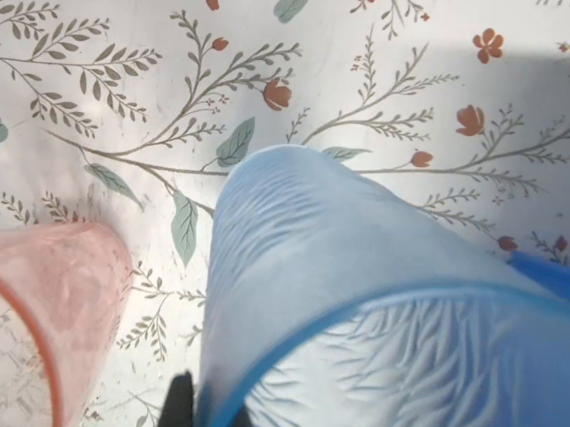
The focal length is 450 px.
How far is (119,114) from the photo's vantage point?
0.242 meters

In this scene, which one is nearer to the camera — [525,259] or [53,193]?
[53,193]

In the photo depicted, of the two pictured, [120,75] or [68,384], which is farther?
[120,75]

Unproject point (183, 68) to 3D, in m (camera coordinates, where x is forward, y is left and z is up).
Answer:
(0.244, 0.058, 0.077)

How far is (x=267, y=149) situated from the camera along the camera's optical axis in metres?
0.254

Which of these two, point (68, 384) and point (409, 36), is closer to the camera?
point (68, 384)

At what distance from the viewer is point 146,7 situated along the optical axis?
237 millimetres

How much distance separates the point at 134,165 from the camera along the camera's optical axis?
247 millimetres

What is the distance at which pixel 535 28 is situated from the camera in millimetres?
262

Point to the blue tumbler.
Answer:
(425,352)

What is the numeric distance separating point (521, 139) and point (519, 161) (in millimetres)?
11

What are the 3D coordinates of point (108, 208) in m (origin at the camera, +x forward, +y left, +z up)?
(0.248, 0.102, 0.002)

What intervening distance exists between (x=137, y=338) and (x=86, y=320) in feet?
0.375

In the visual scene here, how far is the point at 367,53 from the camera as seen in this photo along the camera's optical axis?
0.254 metres

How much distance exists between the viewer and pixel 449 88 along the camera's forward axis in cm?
26.1

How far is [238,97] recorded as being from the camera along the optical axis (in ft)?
0.817

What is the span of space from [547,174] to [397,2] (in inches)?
4.65

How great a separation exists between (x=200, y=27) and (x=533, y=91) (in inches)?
7.28
